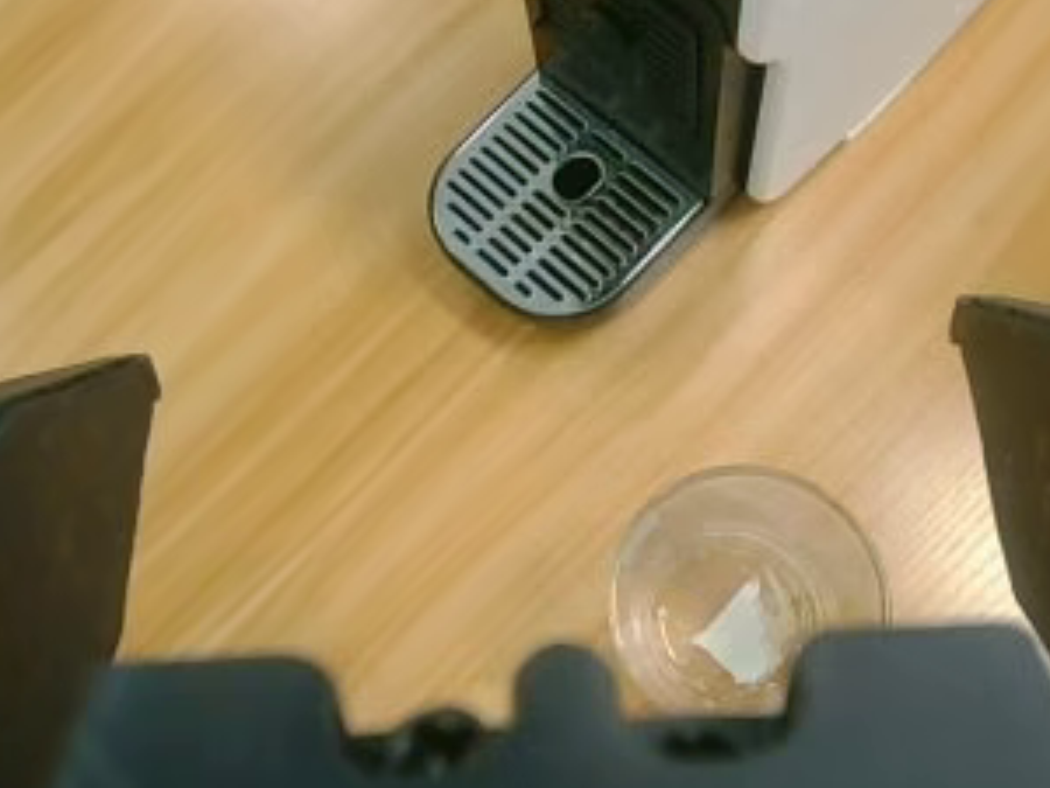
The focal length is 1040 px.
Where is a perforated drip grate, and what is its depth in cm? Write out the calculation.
Location: (554, 208)
Edge pixels: (467, 140), (633, 274)
Size in pixels = √((633 - 467)² + (274 - 140)²) = 213 px
Real size ≈ 8.0 cm
Depth = focal length · real size / size in pixels = 1040 · 8.0 / 213 = 39.1 cm
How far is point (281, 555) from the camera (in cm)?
36.9
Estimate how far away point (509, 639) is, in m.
0.354
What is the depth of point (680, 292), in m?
0.382
